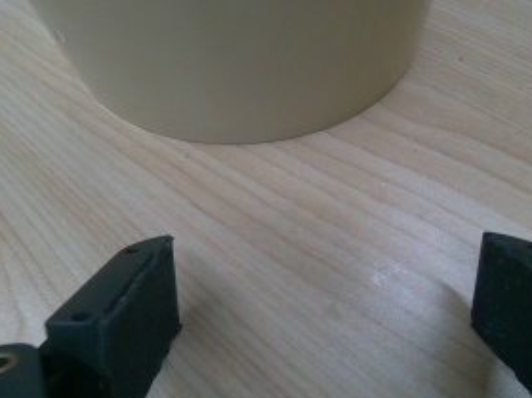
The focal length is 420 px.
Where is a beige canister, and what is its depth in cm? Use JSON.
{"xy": [214, 71], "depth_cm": 10.7}
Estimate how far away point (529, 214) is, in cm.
11.9
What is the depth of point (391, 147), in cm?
13.2
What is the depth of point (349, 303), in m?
0.106
